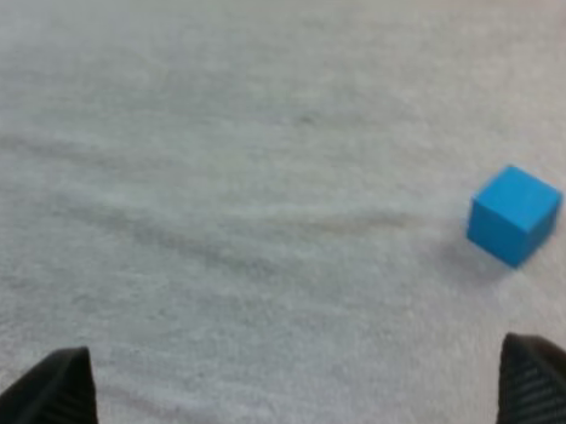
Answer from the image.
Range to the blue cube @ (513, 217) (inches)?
About 17.6 in
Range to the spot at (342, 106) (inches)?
About 22.5 in
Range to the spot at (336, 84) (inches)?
About 23.1 in
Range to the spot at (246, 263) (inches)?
About 19.1 in
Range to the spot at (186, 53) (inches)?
About 24.8 in
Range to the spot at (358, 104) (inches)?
About 22.5 in
